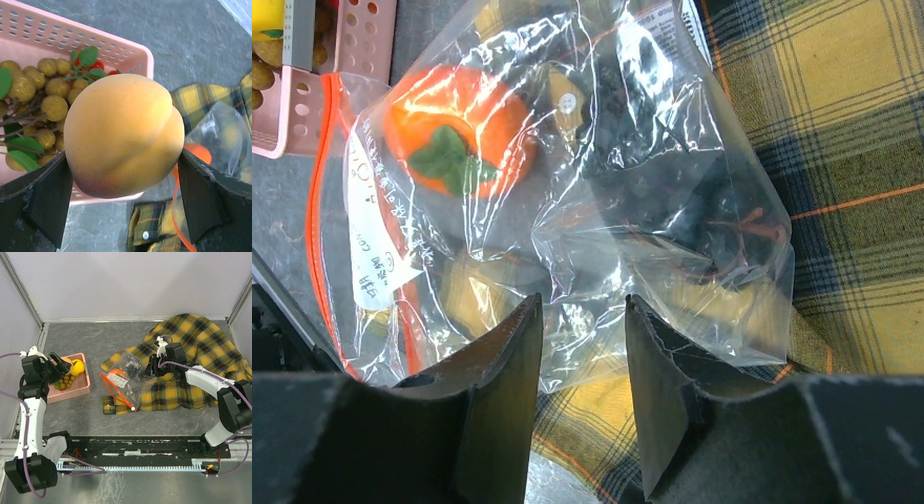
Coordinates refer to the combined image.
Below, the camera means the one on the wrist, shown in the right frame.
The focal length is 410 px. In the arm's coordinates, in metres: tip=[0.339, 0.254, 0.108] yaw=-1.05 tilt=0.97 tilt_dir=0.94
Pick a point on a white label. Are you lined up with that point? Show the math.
White label: pixel (379, 246)
Where the gripper would land if lowered vertically: (645, 283)
Error right in the picture ≈ -0.121 m
Error up in the picture ≈ 0.018 m
Picture right, in the arm's axes = (cos(yaw), sin(yaw)) = (cos(-1.05), sin(-1.05)) = (0.498, -0.867)
Picture up, in the arm's axes = (-sin(yaw), cos(yaw)) = (0.867, 0.498)
Move = error right * picture right + error up * picture up = -0.121 * (0.498, -0.867) + 0.018 * (0.867, 0.498) = (-0.045, 0.114) m
Target = tip + move = (0.339, 0.254) + (-0.045, 0.114) = (0.294, 0.368) m
Distance to move = sqrt((-0.045)^2 + 0.114^2) = 0.123 m
Lined up (within 0.02 m)? 0.123 >= 0.02, so no
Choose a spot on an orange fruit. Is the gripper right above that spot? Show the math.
Orange fruit: pixel (456, 132)
Where the gripper would land if lowered vertically: (645, 283)
Error right in the picture ≈ -0.089 m
Error up in the picture ≈ 0.078 m
Picture right, in the arm's axes = (cos(yaw), sin(yaw)) = (cos(-1.05), sin(-1.05)) = (0.498, -0.867)
Picture up, in the arm's axes = (-sin(yaw), cos(yaw)) = (0.867, 0.498)
Move = error right * picture right + error up * picture up = -0.089 * (0.498, -0.867) + 0.078 * (0.867, 0.498) = (0.023, 0.116) m
Target = tip + move = (0.339, 0.254) + (0.023, 0.116) = (0.362, 0.370) m
Distance to move = sqrt(0.023^2 + 0.116^2) = 0.118 m
Lined up (within 0.02 m)? 0.118 >= 0.02, so no
